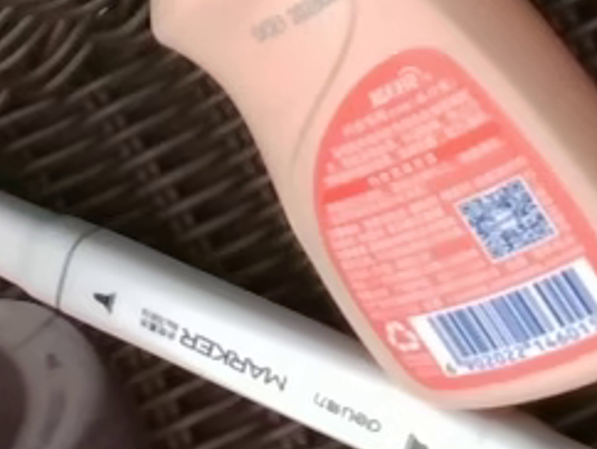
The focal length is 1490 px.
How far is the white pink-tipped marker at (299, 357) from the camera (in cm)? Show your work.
Real span ≈ 1.7 cm
Edges: (276, 410), (315, 324)
Apparent span = sqrt((315 - 276)^2 + (410 - 324)^2) = 94 px
Distance = focal length * real span / apparent span = 1490 * 1.7 / 94 = 26.9 cm
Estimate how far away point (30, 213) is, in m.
0.294
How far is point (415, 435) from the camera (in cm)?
25.7
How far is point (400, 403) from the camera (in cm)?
25.7
